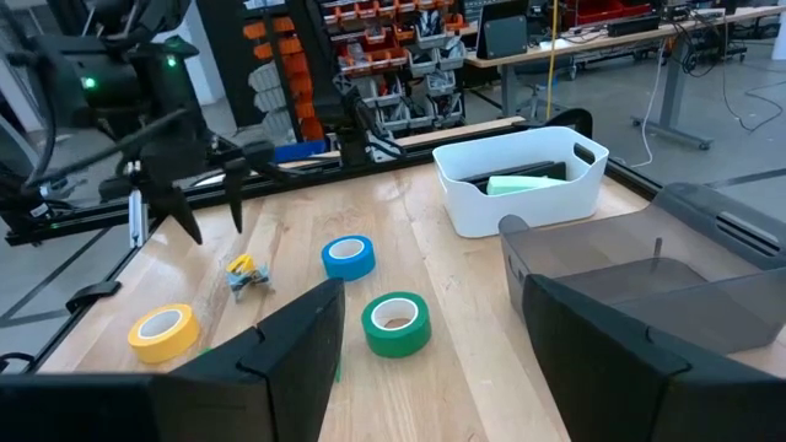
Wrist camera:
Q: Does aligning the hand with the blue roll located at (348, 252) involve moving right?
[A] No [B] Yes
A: A
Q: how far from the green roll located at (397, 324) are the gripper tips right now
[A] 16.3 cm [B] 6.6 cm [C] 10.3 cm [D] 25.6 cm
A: D
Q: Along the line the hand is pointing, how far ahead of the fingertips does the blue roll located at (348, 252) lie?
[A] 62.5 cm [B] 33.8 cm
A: B
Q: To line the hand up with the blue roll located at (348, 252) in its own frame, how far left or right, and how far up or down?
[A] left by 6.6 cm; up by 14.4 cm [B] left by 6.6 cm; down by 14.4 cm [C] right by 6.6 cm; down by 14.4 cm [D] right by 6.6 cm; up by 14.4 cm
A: B
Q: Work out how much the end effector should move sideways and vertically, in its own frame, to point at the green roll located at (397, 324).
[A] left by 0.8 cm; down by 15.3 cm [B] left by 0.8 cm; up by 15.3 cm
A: A
